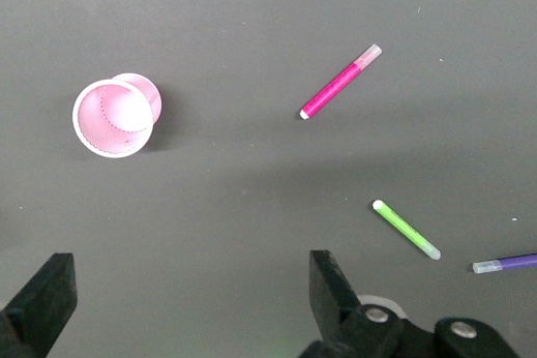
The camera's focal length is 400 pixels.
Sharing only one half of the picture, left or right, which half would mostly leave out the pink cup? right
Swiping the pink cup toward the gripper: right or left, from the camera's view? right
